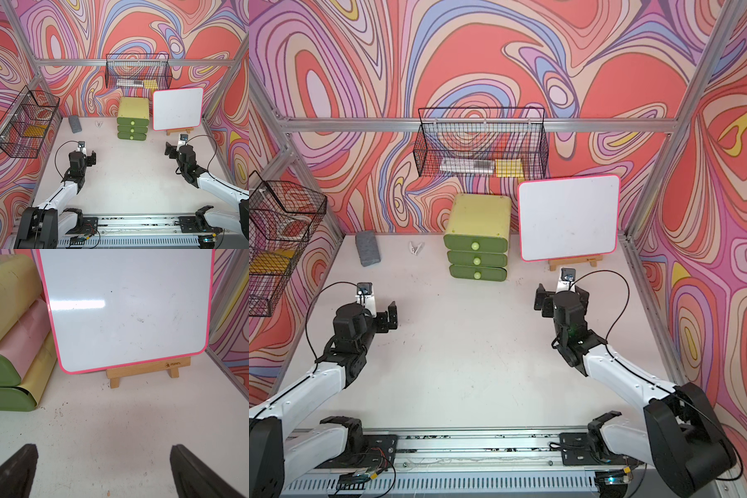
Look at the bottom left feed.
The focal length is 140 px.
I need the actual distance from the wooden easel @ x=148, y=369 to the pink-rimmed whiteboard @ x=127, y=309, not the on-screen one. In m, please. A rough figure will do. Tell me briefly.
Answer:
Roughly 0.13 meters in a straight line.
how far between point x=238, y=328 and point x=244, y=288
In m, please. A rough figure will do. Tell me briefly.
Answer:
Roughly 0.09 meters.
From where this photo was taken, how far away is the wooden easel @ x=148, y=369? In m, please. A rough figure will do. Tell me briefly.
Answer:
About 0.32 meters from the camera.
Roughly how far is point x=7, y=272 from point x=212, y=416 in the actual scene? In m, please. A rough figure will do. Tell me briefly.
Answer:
Estimated: 0.44 meters.
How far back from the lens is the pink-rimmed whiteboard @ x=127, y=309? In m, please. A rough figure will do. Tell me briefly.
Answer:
The pink-rimmed whiteboard @ x=127, y=309 sits about 0.29 meters away.
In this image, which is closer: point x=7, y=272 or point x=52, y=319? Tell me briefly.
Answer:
Point x=7, y=272 is closest.
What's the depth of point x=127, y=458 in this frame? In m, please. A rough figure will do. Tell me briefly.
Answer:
Close to 0.24 meters.
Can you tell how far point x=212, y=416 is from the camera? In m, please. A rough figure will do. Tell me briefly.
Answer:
0.31 meters or so.
